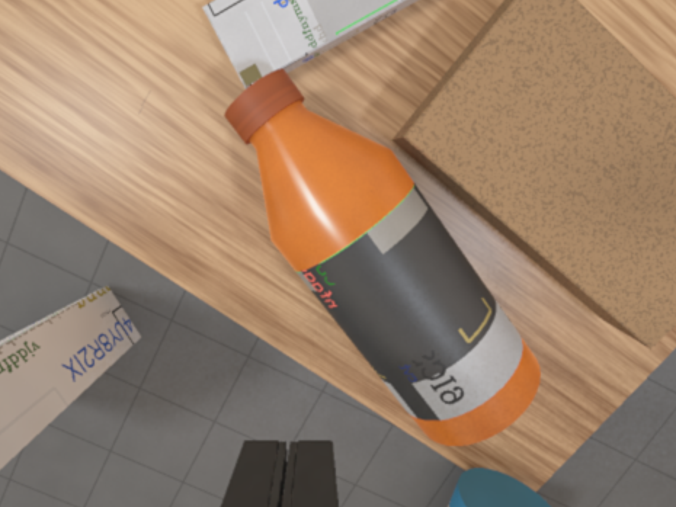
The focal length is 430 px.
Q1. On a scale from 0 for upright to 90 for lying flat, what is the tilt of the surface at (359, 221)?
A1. ~81°

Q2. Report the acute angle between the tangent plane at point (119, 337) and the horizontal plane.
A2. ~90°

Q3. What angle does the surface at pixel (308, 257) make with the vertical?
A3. ~51°

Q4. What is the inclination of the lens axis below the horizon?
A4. ~77°

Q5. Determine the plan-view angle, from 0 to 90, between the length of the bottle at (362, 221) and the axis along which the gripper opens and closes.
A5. ~53°

